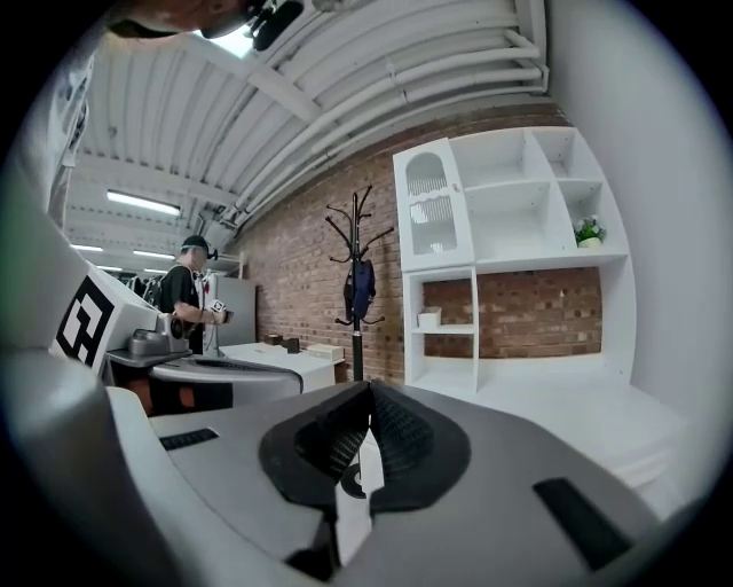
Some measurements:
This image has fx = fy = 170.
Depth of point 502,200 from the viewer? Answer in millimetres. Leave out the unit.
652
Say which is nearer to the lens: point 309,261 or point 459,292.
point 459,292
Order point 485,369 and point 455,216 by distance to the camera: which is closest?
point 455,216
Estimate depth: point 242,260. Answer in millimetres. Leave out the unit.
2378
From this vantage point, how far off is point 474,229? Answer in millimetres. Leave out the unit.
825
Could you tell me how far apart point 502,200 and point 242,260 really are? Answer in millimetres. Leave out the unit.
3189
